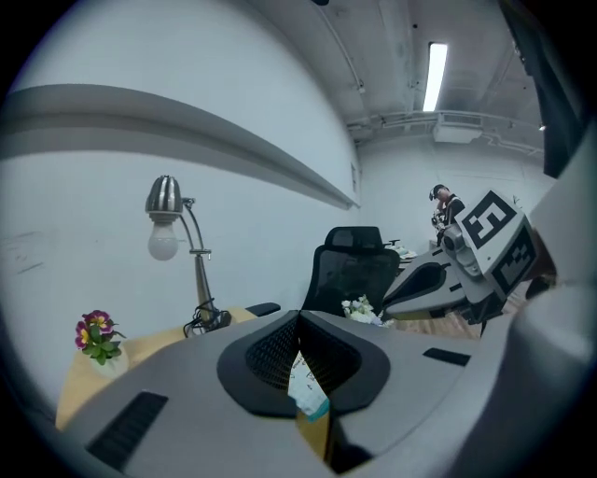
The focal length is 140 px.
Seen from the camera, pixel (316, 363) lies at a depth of 0.08 meters.
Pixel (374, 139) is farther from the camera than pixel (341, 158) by 0.90 meters.
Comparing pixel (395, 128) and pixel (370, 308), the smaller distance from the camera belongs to pixel (370, 308).
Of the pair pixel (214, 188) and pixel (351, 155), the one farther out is pixel (351, 155).
